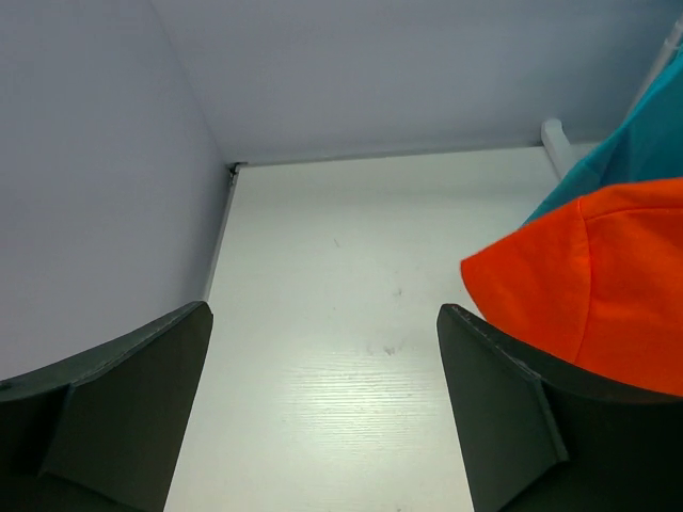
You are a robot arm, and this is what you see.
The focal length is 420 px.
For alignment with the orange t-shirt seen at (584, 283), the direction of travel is right.
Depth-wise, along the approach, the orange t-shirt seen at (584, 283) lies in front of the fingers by 10.5 cm.
